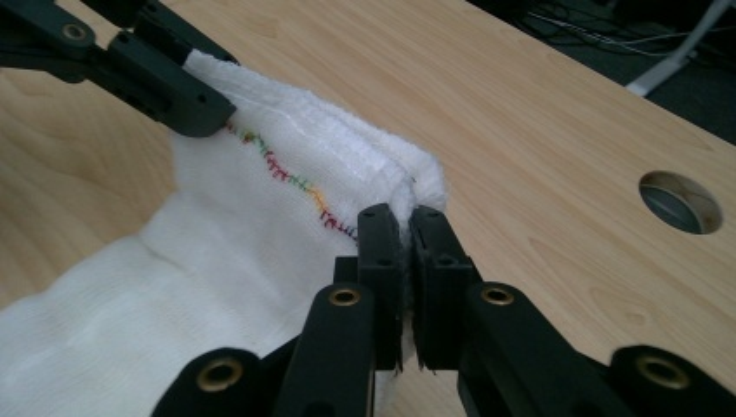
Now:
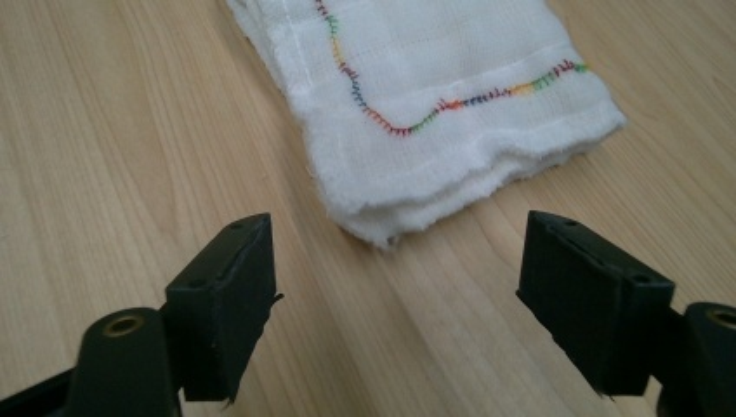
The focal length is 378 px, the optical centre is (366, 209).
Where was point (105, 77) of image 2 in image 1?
out of view
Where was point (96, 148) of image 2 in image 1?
out of view
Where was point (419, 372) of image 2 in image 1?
out of view
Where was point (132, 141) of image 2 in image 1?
out of view
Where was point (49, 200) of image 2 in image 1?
out of view
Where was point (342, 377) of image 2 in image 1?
out of view
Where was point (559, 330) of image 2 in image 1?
on the gripper
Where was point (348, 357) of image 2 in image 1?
out of view
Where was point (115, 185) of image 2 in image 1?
out of view
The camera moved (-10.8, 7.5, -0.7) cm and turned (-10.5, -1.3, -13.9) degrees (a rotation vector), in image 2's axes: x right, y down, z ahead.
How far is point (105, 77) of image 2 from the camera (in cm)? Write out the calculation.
In image 1: out of view, so can't triangulate
Depth ≈ 15.1 cm
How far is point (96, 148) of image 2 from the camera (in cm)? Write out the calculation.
In image 1: out of view, so can't triangulate
Depth ≈ 13.9 cm
